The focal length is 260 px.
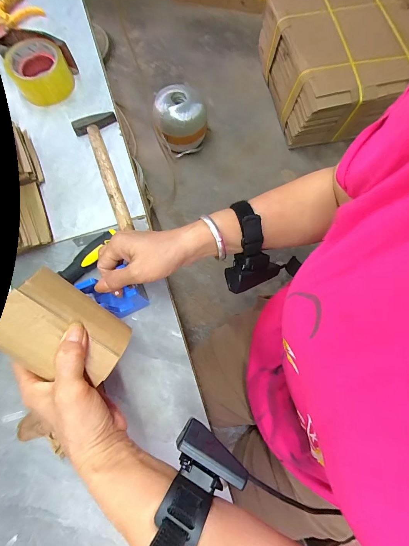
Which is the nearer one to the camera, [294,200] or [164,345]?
[294,200]

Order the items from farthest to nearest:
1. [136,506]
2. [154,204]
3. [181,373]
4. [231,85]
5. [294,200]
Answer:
[231,85] → [154,204] → [181,373] → [294,200] → [136,506]

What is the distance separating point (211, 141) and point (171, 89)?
0.29 metres

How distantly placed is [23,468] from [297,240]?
46.4 cm

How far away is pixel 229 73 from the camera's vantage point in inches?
54.42

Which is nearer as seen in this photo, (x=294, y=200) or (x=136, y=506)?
(x=136, y=506)

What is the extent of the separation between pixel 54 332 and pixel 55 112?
1.534 feet

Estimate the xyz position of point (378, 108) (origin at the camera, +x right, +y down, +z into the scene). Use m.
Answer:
(0.739, -0.698, 1.142)

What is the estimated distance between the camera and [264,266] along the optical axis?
1.129ft

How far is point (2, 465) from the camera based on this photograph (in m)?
0.34

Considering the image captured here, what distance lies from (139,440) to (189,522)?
0.17 m

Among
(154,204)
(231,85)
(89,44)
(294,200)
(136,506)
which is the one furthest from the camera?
(231,85)

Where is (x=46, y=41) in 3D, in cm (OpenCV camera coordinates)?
(-27.4, -39.9, 46.7)

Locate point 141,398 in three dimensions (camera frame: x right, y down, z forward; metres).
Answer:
(-0.088, 0.175, 0.362)

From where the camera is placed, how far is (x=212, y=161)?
1.28 m

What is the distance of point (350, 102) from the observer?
1059 mm

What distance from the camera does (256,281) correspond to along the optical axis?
0.34 meters

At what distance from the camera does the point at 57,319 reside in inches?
9.05

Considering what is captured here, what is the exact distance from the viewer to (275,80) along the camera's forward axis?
128.0cm

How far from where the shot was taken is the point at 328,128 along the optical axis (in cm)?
118.9

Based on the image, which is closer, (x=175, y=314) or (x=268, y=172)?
(x=175, y=314)

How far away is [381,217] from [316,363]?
0.378ft

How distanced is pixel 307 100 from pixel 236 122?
0.37m
